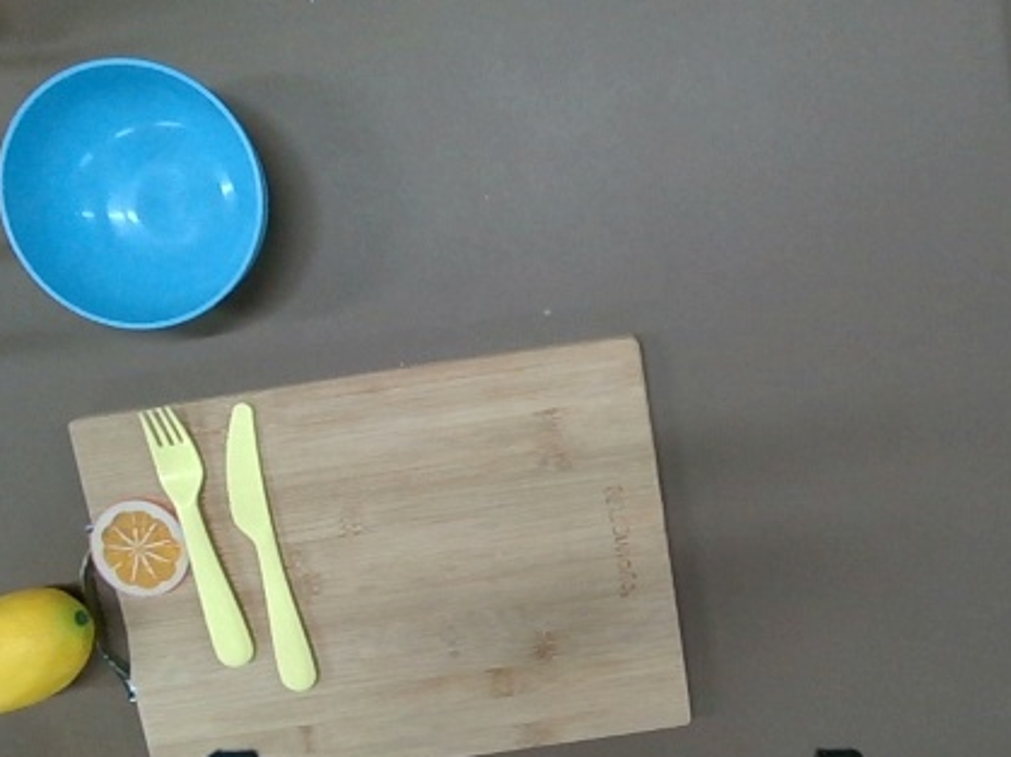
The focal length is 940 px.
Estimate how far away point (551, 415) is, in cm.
53.3
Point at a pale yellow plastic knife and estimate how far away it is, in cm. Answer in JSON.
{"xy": [244, 473], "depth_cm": 53.4}
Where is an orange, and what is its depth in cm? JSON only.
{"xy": [138, 538], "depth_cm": 53.8}
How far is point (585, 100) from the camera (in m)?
0.518
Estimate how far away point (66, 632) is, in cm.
52.3
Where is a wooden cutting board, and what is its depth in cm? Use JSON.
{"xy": [471, 521], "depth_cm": 54.3}
